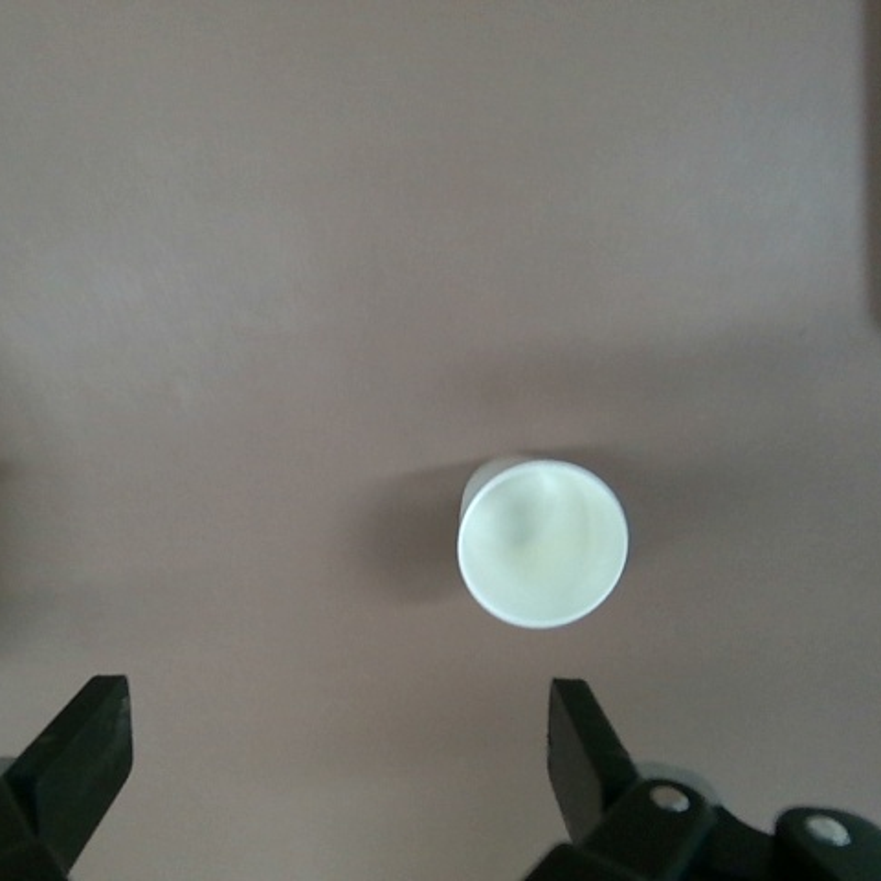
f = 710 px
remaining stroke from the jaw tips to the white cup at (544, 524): 24.0cm
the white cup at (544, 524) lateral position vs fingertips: Right by 10.1cm
